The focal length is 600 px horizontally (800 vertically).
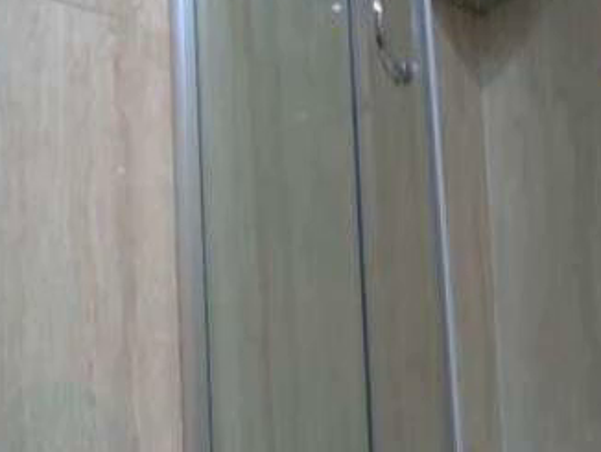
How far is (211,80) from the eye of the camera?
1006 millimetres

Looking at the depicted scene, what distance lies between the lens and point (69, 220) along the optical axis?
887mm

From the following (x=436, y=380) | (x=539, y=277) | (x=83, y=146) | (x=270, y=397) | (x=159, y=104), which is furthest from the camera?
(x=539, y=277)

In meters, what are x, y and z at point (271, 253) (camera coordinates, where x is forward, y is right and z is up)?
(0.837, -0.041, -0.030)

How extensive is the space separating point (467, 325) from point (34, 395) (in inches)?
37.88

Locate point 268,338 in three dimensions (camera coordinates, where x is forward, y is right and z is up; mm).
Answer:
(834, -47, -118)

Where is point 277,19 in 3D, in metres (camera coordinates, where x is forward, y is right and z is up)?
(0.855, -0.033, 0.211)

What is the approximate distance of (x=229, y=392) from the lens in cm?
90.9

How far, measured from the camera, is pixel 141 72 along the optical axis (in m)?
0.99

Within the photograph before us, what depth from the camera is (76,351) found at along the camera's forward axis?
2.852 ft

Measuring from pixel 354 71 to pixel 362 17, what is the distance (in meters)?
0.04

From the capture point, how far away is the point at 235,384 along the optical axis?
2.977ft

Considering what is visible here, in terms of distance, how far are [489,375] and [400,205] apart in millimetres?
881

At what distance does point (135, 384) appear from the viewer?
914mm

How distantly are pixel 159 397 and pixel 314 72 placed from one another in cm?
44.5

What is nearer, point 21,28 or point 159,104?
point 21,28

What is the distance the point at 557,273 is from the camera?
1366 mm

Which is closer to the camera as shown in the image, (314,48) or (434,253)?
(434,253)

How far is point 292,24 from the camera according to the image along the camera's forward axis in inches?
32.80

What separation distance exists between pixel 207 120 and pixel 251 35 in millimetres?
150

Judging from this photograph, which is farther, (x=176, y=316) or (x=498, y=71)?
(x=498, y=71)

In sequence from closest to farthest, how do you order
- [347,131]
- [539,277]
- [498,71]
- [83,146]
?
[347,131], [83,146], [539,277], [498,71]

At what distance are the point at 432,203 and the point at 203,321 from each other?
439 millimetres
